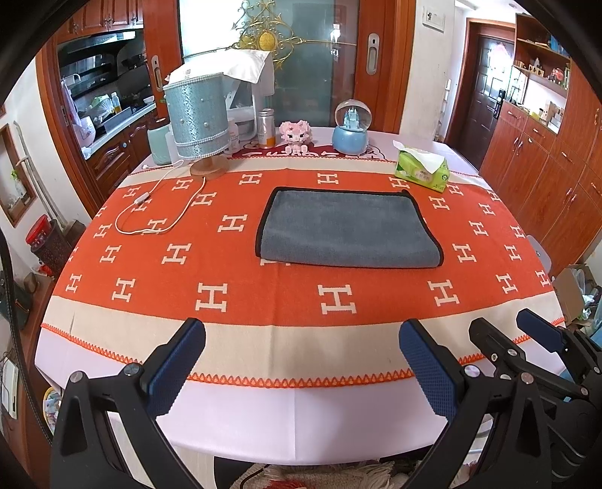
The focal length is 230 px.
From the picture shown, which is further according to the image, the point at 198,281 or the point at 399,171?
the point at 399,171

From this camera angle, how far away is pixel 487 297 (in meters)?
0.296

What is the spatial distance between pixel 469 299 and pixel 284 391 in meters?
0.311

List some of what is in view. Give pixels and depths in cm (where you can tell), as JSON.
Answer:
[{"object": "pink toy", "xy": [295, 134], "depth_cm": 55.2}, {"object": "white cord", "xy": [142, 199]}, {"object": "orange tablecloth", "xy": [263, 301], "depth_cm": 30.5}, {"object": "blue lamp", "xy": [198, 120], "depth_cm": 38.1}, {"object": "green tissue pack", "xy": [421, 169], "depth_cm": 45.9}, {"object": "grey towel", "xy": [348, 228], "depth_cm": 37.8}]

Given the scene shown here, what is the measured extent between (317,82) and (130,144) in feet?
4.909

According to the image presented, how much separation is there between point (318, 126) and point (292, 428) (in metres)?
0.907

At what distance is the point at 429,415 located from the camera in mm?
198

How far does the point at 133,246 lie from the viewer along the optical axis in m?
0.368

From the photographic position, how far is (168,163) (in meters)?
0.572

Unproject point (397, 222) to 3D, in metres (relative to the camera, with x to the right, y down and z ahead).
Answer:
(0.176, -0.058, 0.389)

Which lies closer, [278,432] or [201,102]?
[278,432]

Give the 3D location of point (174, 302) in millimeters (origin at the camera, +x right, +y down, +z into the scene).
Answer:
(-182, 70, 298)

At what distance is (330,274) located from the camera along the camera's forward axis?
0.334 meters

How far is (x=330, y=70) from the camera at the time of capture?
61.6cm

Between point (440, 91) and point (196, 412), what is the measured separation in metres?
1.086

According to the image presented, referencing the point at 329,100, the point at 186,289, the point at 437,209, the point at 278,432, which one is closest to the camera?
the point at 278,432

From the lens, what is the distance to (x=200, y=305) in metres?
0.298

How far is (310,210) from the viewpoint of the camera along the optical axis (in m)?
0.408
